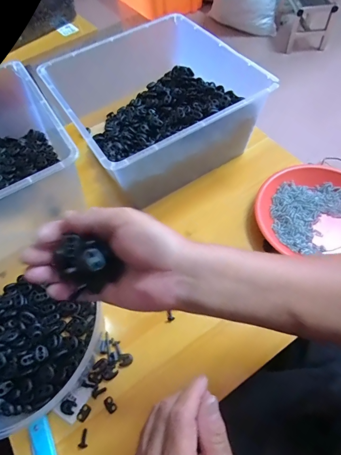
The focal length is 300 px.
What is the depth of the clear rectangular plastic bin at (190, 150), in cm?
55.5
